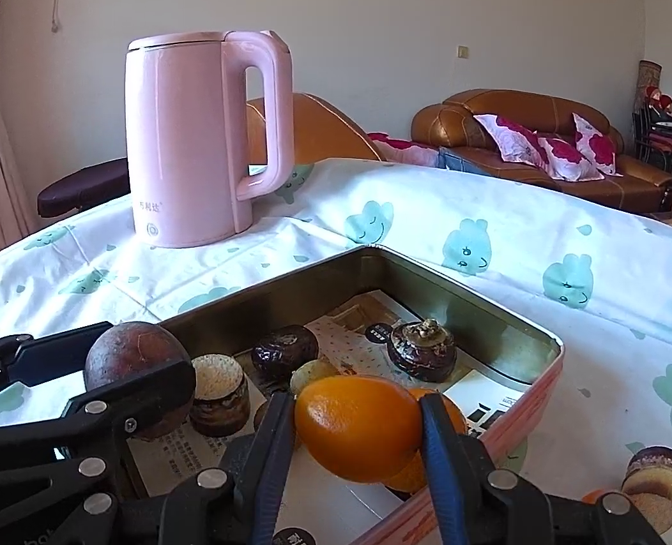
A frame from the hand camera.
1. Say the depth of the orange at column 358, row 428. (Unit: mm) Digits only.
100
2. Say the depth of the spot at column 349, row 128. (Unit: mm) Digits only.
1111
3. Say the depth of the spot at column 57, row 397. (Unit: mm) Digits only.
194
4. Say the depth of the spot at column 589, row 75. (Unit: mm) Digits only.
2622
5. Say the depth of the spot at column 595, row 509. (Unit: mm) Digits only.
57
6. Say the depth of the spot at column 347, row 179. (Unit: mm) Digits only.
394
